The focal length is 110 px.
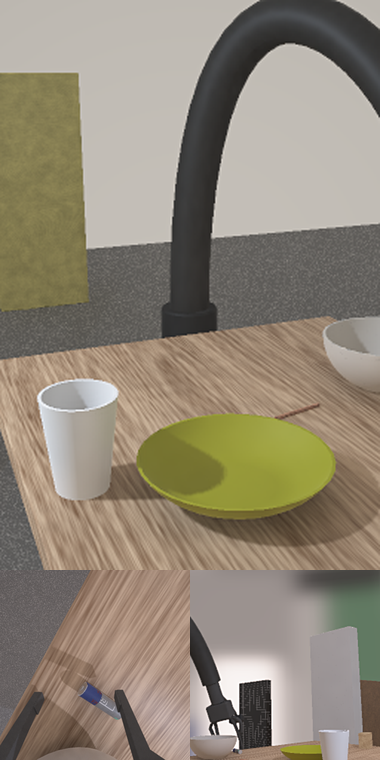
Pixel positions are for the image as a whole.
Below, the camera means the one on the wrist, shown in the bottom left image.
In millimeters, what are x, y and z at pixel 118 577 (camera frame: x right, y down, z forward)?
(19, -70, 93)

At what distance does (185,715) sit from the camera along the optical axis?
0.155 metres

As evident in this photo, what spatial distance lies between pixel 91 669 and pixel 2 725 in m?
1.149

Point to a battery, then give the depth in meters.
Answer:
[99,700], 0.098 meters

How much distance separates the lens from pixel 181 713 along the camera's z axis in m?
0.152

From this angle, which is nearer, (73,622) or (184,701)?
(73,622)

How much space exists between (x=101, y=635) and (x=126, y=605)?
3.3 cm

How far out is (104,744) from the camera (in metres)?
0.131

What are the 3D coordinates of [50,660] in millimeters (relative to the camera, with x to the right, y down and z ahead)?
(-39, -3, 93)

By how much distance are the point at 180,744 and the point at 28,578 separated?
0.989m

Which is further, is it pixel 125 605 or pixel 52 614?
pixel 52 614

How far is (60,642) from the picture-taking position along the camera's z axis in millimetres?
92

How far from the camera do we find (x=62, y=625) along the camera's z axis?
9.1 centimetres

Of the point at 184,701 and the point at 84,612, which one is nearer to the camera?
the point at 84,612

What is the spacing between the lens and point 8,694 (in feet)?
2.612

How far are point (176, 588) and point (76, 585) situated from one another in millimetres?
824

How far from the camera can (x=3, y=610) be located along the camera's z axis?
2.235 ft

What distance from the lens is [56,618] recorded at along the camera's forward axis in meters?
0.772
